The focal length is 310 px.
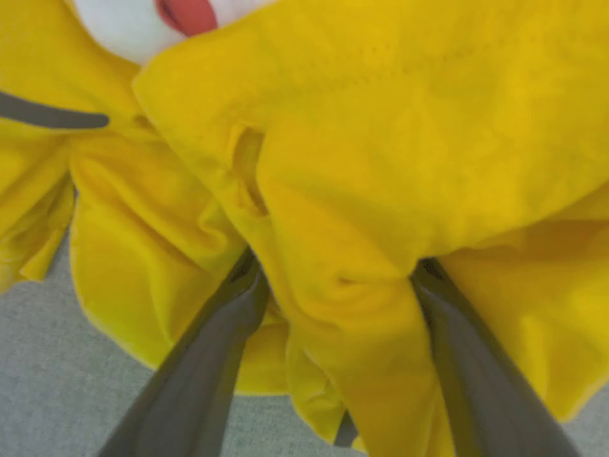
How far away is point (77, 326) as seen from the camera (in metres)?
0.118

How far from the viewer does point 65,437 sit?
0.121 metres

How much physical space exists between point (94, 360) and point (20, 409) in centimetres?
4.0

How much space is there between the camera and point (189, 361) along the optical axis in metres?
0.065

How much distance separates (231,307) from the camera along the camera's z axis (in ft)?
0.252

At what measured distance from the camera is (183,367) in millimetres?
63

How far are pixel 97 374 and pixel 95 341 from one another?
0.013m

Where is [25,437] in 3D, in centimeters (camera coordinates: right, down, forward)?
(-11.0, 8.3, 12.4)

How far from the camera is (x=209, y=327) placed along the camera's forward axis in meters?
0.071

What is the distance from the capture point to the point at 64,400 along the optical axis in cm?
12.1

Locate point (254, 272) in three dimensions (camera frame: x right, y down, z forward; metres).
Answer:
(-0.013, 0.012, 0.086)

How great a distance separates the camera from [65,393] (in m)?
0.120

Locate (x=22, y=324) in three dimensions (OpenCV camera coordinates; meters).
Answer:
(-0.108, 0.037, 0.121)

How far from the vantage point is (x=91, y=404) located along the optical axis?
0.119 metres
